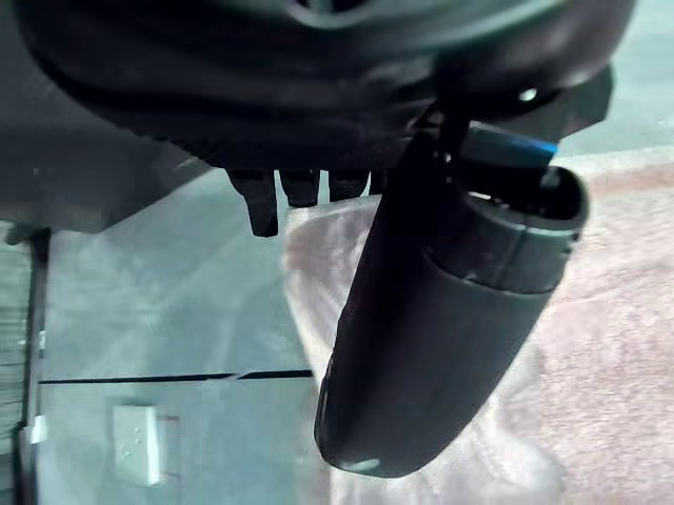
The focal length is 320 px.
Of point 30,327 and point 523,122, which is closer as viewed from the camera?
point 523,122

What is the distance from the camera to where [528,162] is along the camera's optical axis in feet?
0.170

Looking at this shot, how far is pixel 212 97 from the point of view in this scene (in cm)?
5.0

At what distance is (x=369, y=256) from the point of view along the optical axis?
0.223 feet

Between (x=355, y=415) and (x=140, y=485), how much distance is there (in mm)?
469

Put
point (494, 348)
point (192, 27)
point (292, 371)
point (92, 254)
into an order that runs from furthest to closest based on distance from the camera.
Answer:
point (92, 254) → point (292, 371) → point (494, 348) → point (192, 27)

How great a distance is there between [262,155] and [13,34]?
0.229m

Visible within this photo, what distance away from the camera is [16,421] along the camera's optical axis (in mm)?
570

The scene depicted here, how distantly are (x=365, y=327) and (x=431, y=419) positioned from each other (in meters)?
0.028

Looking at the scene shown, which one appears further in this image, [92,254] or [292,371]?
[92,254]

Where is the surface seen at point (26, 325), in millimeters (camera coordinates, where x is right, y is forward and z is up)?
(-631, 615, -122)

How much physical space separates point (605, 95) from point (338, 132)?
6.1 centimetres

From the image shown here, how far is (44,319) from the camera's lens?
656 mm

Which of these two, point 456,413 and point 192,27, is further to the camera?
point 456,413

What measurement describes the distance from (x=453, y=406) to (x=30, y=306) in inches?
33.96

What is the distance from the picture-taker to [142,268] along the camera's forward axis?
1.470ft

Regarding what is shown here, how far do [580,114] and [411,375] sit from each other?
0.215ft

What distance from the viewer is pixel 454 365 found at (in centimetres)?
6.3

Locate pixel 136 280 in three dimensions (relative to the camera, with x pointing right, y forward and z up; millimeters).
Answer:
(-305, 454, -24)

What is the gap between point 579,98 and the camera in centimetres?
6.2

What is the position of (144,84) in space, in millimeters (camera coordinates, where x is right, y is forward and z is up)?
(-31, 48, 27)

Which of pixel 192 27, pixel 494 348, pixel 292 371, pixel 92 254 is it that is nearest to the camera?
pixel 192 27

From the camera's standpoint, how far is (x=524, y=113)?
4.9cm
